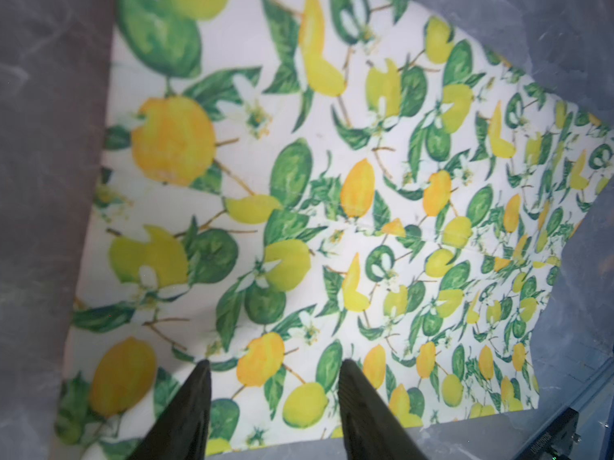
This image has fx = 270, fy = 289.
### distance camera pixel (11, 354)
It's roughly 3.1 inches from the lens.

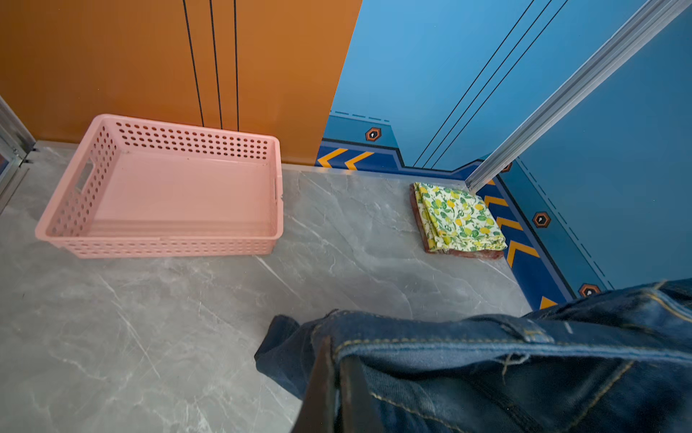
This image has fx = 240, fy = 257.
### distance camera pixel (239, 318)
It's roughly 16.8 inches from the lens.

